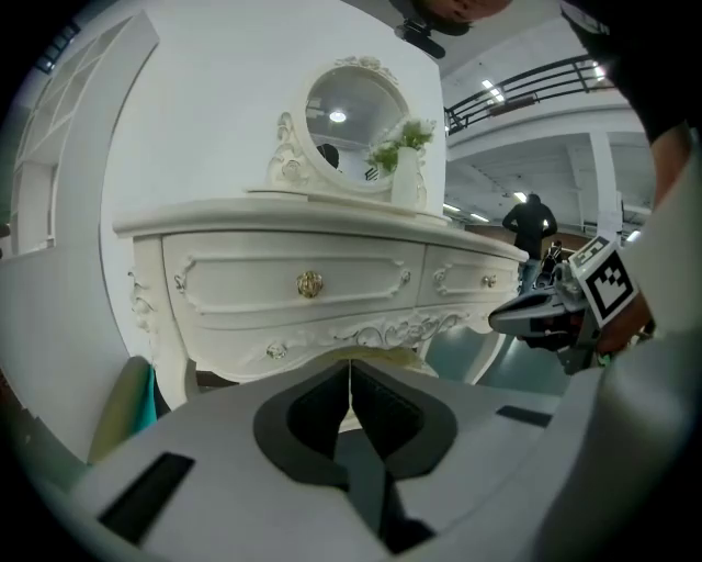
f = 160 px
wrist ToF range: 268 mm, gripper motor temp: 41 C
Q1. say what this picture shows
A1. A wrist or gripper camera view of an ornate white dressing table, with dark gripper jaws in the foreground.

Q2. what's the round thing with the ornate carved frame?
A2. a mirror

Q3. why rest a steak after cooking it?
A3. Resting lets the juices settle so less runs out when you cut it.

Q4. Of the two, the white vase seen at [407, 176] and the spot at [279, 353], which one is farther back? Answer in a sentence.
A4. The white vase seen at [407, 176] is further away.

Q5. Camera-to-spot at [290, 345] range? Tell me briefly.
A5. Around 20.7 centimeters.

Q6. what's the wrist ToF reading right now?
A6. 268 mm

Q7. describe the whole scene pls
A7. A fisheye view looks past dark gripper jaws at a white carved dressing table with drawers, a mirror and a vase of greenery on top. Another gripper device with a black-and-white marker is on the right, with a person in dark clothes standing further back. The room is large, with white walls, ceiling lights and a railed upper level.

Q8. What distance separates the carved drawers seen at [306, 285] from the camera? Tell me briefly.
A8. Approximately 19.2 centimeters.

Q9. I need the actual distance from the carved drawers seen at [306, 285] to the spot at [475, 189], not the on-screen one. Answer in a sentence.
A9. The distance is about 452.1 centimeters.

